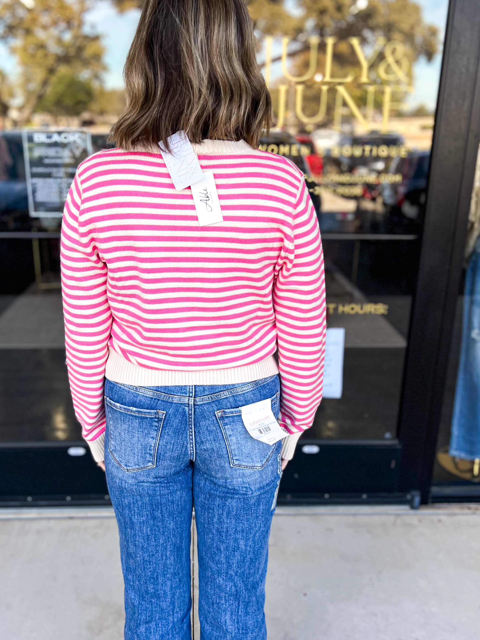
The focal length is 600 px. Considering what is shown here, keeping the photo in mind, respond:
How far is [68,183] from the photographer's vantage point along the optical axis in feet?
8.10

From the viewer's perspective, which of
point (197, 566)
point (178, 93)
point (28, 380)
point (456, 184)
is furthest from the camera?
point (28, 380)

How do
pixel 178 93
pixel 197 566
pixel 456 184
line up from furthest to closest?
pixel 456 184, pixel 197 566, pixel 178 93

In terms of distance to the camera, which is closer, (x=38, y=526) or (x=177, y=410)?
(x=177, y=410)

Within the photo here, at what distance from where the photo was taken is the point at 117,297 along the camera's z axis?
49.9 inches

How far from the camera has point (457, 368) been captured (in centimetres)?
282

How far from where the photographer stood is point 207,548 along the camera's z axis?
4.40 feet

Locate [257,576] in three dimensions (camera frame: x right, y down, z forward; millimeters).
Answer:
(41, 595, 1375)

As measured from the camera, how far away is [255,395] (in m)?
1.30

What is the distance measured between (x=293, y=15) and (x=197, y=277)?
5.36ft

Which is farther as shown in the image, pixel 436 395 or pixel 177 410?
pixel 436 395

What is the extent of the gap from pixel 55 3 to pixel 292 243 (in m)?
2.96

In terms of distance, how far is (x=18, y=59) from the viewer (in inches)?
141

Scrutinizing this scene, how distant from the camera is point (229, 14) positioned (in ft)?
3.70

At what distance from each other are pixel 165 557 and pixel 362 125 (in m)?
1.79

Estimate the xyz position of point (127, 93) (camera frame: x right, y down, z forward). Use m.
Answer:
(-0.22, -0.44, 1.18)

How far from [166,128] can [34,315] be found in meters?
2.47

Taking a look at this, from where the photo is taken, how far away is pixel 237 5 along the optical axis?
116cm

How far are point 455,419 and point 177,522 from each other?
71.7 inches

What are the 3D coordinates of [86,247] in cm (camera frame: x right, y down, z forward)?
(-31, -15, 121)

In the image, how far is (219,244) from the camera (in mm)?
1144

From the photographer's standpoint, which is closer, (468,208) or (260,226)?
(260,226)

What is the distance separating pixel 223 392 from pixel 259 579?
48 cm
